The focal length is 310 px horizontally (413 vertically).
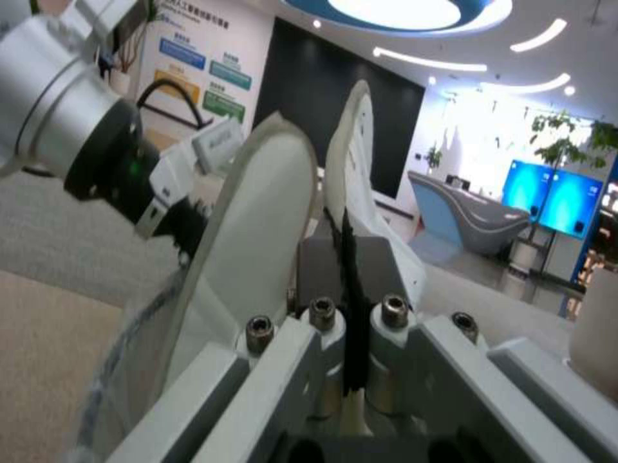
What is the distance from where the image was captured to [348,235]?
126 mm

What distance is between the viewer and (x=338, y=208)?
0.447ft

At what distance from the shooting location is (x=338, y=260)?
0.395 ft
